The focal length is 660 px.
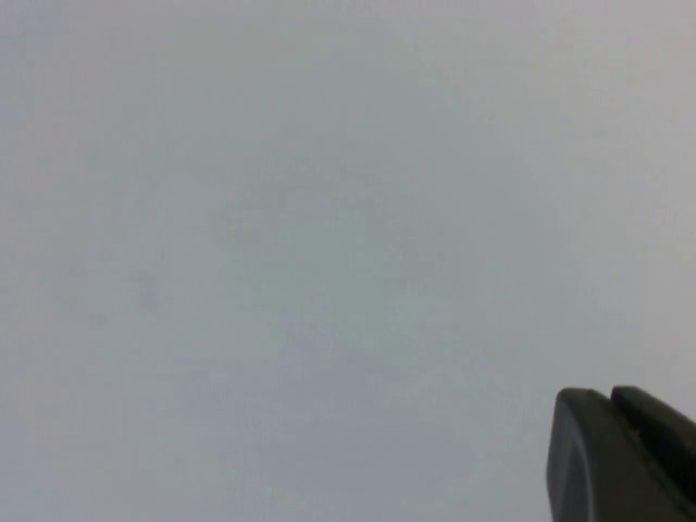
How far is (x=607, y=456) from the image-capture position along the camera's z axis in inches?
3.47

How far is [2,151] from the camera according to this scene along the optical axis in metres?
0.406

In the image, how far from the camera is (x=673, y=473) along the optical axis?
0.089m

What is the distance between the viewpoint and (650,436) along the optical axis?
95 millimetres

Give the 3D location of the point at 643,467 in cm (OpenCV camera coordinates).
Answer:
(3.8, 2.6, 8.6)

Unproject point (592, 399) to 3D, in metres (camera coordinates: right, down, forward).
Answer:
(0.039, 0.021, 0.108)

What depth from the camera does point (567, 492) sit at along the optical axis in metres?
0.106

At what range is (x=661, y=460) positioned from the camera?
0.299 feet

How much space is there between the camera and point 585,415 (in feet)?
0.330

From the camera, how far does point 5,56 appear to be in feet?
1.325

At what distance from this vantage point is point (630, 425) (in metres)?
0.098

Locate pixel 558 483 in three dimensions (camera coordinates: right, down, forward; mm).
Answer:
(35, 36, 112)
